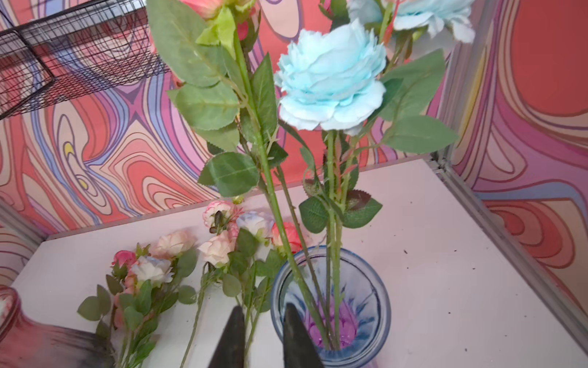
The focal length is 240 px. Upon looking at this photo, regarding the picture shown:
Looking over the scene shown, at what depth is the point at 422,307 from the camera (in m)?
0.415

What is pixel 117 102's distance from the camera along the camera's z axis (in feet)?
1.612

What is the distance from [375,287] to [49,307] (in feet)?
2.357

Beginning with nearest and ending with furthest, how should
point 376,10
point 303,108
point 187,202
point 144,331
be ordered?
point 303,108 → point 376,10 → point 144,331 → point 187,202

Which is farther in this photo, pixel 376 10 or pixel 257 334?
pixel 257 334

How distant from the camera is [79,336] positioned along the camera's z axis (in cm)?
35.6

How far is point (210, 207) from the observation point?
54.6 cm

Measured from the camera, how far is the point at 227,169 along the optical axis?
182mm

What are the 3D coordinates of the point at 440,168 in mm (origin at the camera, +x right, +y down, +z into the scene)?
(343, -35, 642)

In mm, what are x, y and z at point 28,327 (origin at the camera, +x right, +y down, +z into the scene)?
(-359, 182, 284)

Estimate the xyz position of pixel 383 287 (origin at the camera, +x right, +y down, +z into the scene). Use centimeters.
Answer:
(7.3, 8.2, 22.2)

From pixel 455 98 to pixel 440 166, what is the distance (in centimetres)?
15.0

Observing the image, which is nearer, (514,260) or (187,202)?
(514,260)

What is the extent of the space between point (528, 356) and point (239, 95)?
469 millimetres

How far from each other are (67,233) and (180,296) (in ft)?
1.754

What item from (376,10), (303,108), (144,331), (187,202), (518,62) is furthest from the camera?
(187,202)

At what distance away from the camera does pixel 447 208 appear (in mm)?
533

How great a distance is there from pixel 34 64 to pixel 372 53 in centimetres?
64.2

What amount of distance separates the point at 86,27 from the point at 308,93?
469 mm

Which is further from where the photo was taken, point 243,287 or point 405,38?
point 243,287

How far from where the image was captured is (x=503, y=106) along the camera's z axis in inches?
18.93

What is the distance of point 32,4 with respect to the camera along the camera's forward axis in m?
0.366

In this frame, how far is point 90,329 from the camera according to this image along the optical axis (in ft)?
1.480
